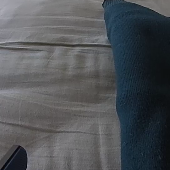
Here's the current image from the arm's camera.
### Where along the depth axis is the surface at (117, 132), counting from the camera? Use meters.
about 0.185 meters

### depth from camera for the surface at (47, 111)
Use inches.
about 8.2 inches

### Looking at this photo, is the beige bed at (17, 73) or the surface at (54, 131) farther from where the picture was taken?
the beige bed at (17, 73)

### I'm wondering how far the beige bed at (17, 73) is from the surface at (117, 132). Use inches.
about 5.9 inches

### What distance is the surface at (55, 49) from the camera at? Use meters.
about 0.271 meters

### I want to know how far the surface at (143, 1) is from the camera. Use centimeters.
about 35.4 centimeters

